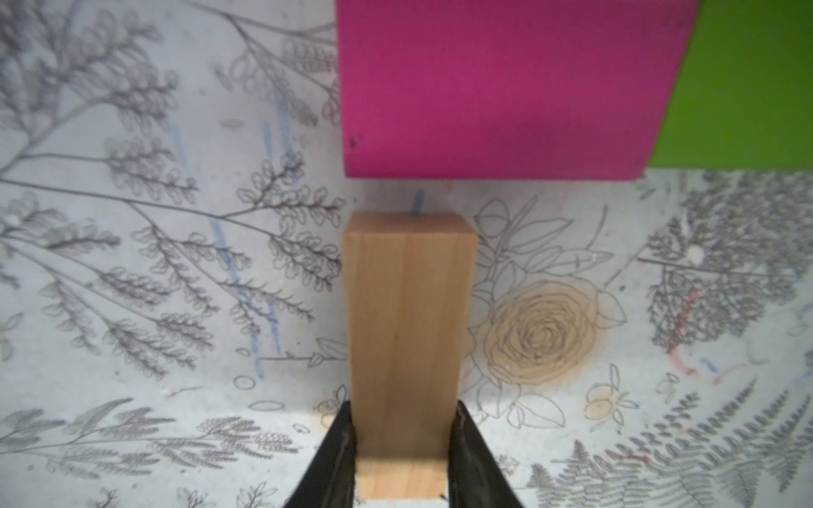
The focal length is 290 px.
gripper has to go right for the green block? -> Yes
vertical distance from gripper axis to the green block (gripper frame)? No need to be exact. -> Up by 0.08 metres
